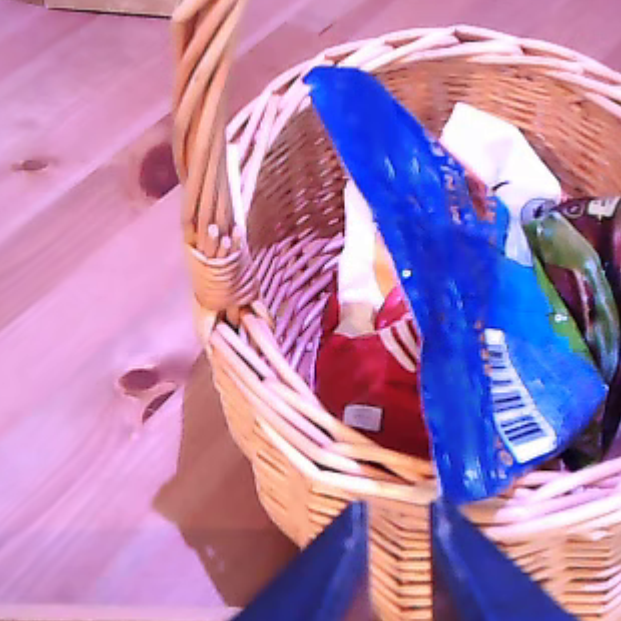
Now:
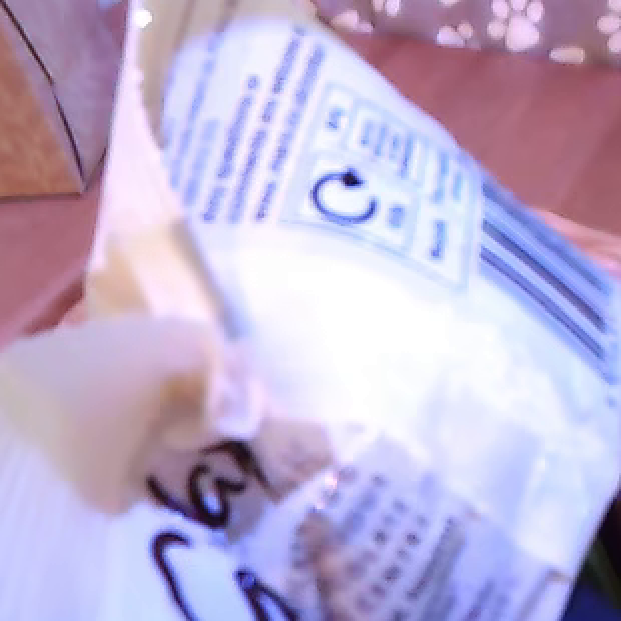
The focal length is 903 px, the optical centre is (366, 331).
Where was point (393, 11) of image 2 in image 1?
out of view
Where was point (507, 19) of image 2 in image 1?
out of view
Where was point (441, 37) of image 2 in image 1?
out of view
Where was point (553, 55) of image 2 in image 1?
out of view
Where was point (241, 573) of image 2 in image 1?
moved
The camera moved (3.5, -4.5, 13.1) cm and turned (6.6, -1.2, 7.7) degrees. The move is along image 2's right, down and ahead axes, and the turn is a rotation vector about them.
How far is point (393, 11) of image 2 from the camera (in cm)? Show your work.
In image 1: out of view, so can't triangulate
Depth ~ 53.0 cm
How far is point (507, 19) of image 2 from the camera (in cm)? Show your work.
In image 1: out of view, so can't triangulate
Depth ~ 49.5 cm
